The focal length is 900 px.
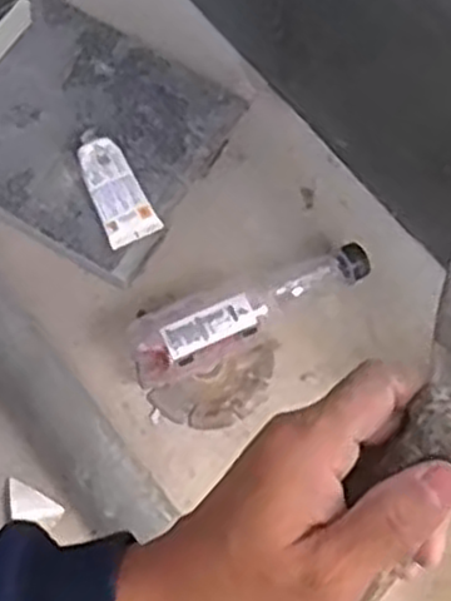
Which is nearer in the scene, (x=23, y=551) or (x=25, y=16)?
(x=23, y=551)

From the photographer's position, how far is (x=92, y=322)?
723 millimetres

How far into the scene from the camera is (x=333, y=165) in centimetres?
79.9

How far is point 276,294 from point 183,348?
0.089m

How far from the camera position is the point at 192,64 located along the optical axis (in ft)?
2.664

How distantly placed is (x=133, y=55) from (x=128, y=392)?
310mm

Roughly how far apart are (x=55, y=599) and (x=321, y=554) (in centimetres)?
9.6

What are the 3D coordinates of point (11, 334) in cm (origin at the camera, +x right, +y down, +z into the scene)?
(-16.3, 2.6, 67.3)

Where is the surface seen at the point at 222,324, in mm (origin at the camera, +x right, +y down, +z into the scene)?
(-3, 18, 680)

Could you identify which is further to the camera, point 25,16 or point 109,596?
point 25,16

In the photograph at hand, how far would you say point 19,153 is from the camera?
29.99 inches

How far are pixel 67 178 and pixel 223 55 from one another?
195 millimetres

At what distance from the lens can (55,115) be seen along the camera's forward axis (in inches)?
30.60

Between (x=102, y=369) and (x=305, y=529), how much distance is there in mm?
422

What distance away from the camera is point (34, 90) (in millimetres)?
783

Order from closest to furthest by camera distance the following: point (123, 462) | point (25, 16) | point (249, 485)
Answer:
1. point (249, 485)
2. point (123, 462)
3. point (25, 16)

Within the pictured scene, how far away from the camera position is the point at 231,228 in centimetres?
77.2

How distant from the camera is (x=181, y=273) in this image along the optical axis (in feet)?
2.474

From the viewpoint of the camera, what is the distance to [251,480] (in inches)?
12.39

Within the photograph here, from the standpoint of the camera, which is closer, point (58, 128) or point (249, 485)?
point (249, 485)

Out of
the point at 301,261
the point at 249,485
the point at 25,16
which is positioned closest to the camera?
the point at 249,485

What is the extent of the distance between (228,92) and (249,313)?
0.229m

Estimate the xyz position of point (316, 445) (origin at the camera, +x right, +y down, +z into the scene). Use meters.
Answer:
(0.031, 0.049, 0.313)
